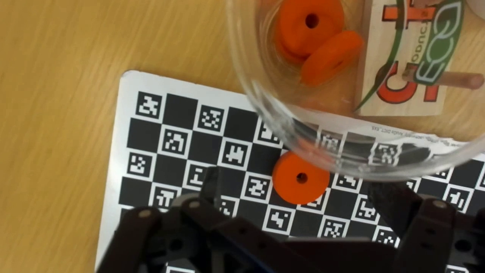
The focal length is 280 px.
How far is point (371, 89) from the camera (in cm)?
17.3
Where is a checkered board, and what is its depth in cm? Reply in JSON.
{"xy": [191, 127], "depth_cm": 17.9}
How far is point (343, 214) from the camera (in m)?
0.19
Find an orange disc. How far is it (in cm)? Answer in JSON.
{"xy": [300, 179], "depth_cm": 18.2}
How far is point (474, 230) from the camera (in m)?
0.11
